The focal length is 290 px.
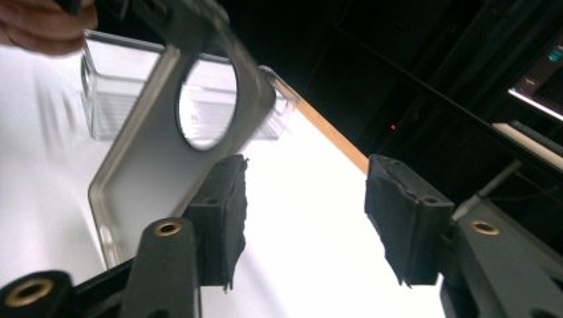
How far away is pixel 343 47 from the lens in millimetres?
1438

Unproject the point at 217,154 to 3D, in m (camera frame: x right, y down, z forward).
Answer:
(-0.032, -0.002, 0.146)

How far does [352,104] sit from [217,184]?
1.580 m

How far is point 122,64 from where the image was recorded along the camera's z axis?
0.477 metres

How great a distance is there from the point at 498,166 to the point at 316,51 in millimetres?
1302

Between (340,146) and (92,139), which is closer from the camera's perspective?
(92,139)

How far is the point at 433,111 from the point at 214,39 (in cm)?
197.1

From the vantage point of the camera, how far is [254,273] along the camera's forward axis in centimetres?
25.0

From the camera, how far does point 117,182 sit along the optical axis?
0.204 m

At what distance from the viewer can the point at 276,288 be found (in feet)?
0.814

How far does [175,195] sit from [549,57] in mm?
1700

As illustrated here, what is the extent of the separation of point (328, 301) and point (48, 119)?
0.325 m

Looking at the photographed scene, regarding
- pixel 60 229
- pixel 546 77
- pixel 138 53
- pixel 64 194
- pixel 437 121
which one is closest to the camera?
pixel 60 229

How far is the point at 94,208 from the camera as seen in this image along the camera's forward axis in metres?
0.208

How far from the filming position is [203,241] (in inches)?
2.80

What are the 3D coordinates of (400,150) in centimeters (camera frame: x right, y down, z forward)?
(84.1, -5.9, 202.8)

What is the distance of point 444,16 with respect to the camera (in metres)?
1.362

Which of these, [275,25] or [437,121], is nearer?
[275,25]

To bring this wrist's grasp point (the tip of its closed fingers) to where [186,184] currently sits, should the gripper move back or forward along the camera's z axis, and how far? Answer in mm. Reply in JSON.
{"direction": "forward", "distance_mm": 49}

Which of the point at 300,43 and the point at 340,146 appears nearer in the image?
the point at 340,146

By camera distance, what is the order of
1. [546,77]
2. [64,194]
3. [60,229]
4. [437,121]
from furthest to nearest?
[437,121] > [546,77] > [64,194] > [60,229]

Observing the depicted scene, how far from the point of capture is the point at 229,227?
7.4 centimetres

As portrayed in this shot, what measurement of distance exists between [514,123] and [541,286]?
1.540m

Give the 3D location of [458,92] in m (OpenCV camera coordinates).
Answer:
(1.140, -0.428, 1.839)

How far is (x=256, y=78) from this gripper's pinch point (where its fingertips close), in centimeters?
5.1

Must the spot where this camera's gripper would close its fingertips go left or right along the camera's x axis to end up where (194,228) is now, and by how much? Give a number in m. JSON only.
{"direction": "left", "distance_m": 0.030}

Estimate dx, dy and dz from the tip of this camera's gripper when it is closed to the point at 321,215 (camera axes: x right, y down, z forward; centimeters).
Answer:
(4.1, 6.2, 23.7)
